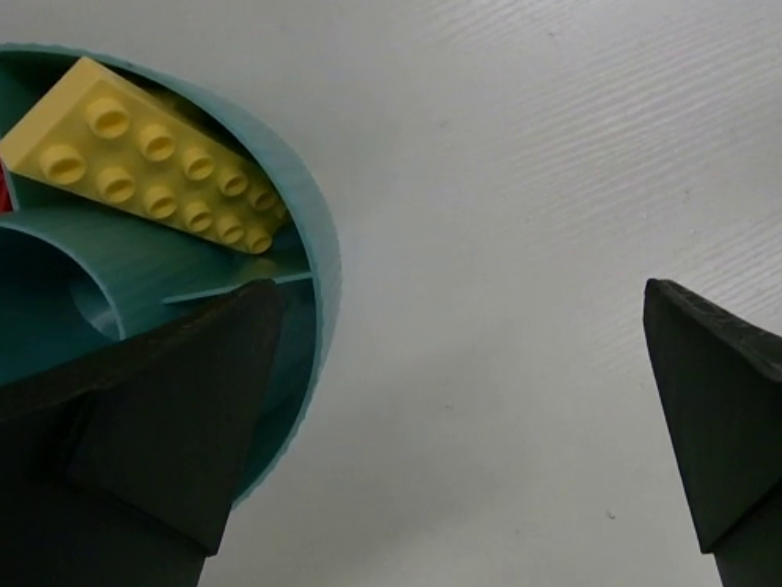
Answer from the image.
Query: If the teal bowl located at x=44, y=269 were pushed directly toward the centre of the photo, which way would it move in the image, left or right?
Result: right
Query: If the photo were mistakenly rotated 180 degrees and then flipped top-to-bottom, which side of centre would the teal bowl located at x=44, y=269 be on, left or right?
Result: right
